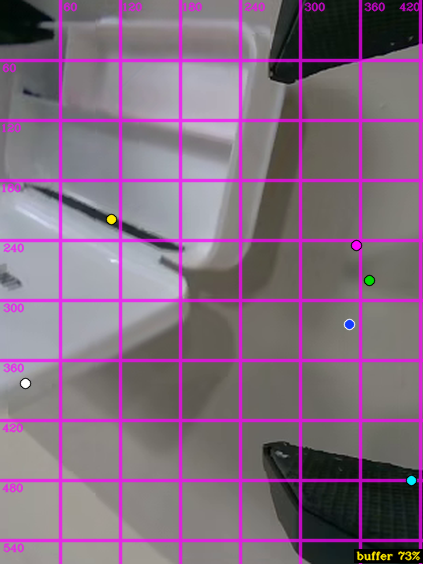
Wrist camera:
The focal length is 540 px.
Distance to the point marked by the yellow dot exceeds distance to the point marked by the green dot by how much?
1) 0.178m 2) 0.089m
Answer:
2
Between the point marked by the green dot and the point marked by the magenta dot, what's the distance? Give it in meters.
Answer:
0.014m
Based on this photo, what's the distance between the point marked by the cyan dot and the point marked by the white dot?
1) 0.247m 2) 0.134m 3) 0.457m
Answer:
2
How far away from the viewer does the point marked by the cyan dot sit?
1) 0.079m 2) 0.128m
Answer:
1
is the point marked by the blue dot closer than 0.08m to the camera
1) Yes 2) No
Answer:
2
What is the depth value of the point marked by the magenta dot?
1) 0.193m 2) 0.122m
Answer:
1
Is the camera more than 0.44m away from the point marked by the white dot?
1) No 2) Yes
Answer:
1
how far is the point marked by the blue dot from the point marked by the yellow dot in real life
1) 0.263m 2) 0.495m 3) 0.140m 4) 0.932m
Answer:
3
